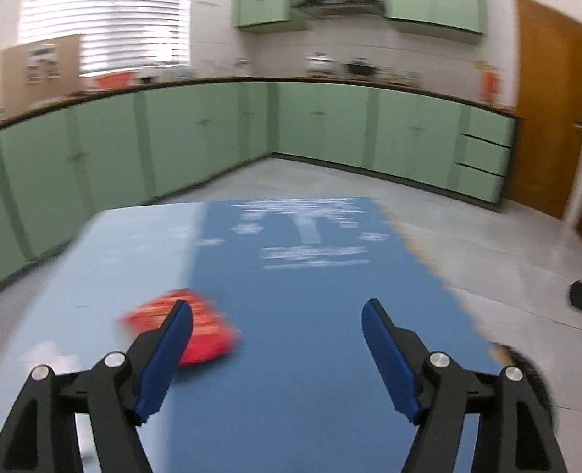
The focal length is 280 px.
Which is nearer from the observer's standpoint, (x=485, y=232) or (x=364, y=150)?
(x=485, y=232)

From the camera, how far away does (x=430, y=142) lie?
6.160 feet

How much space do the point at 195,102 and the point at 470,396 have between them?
1.99 m

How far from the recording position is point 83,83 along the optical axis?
1102mm

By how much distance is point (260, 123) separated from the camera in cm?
234.8

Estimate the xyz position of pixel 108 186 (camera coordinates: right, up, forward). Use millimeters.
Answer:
(-1019, 282, 1318)

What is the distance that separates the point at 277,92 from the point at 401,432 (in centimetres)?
263.5

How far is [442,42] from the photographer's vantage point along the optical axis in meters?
1.82

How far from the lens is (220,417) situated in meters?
0.18

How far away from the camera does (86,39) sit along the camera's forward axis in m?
1.18

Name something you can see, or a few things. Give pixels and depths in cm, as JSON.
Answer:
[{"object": "red snack packet", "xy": [203, 337], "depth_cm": 22.2}, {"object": "blue table", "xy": [299, 392], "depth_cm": 20.1}]

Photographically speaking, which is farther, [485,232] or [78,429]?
[485,232]

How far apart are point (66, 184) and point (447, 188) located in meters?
2.54

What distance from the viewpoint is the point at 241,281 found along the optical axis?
1.048ft

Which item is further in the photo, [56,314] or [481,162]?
[481,162]

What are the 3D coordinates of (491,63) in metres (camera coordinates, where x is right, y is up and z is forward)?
(1.806, 1.512, 1.664)

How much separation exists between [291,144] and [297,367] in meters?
2.50

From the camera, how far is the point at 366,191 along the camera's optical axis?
197.0 cm
